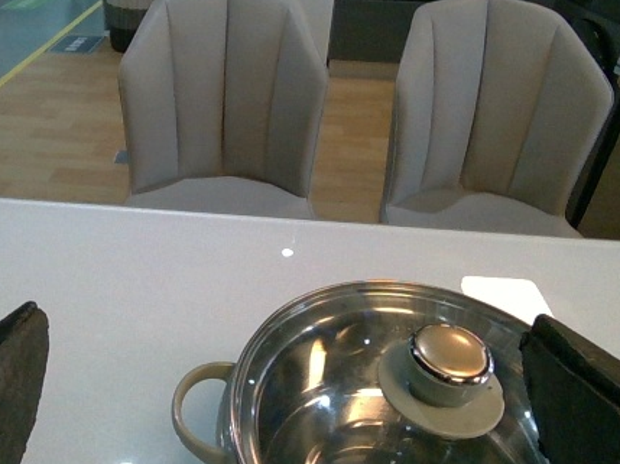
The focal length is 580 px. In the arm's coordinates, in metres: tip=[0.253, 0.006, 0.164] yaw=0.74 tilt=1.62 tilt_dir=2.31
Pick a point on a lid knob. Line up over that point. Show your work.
Lid knob: at (451, 357)
Going straight down, the gripper lands: below the picture
Error right in the picture: about 0.117 m
Error up in the picture: about 0.159 m
Picture right, in the arm's axes = (cos(yaw), sin(yaw)) = (cos(0.74), sin(0.74)) = (0.738, 0.674)
Picture up, in the arm's axes = (-sin(yaw), cos(yaw)) = (-0.674, 0.738)
Move = error right * picture right + error up * picture up = 0.117 * (0.738, 0.674) + 0.159 * (-0.674, 0.738) = (-0.021, 0.196) m
Target = tip + move = (0.253, 0.006) + (-0.021, 0.196) = (0.232, 0.202) m
Length of the move = sqrt((-0.021)^2 + 0.196^2) = 0.197 m
Lined up already (within 0.02 m)? 0.197 >= 0.02, so no
